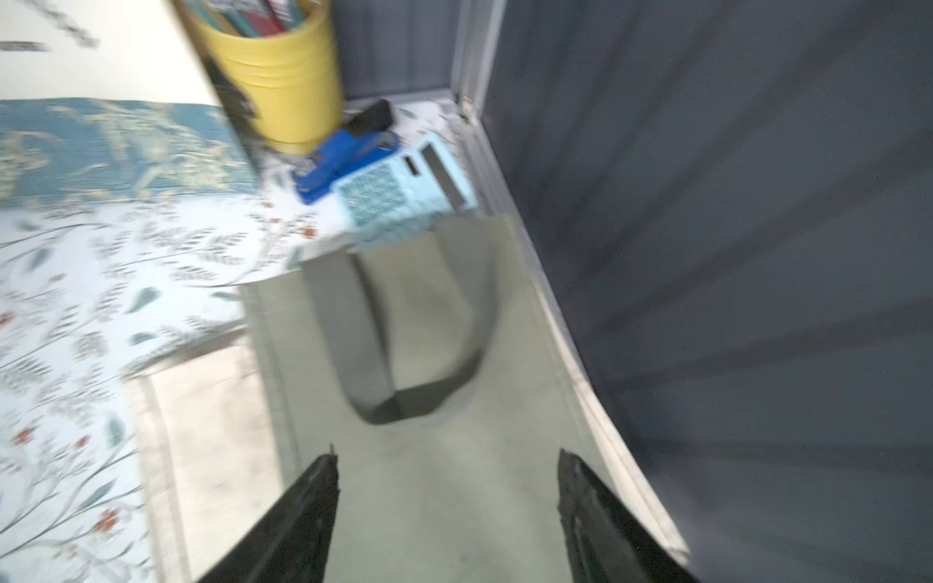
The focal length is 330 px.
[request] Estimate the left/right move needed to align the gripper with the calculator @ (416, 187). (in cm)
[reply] Left: 4.8 centimeters.
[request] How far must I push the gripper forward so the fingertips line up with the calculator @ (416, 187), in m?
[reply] 0.348 meters.
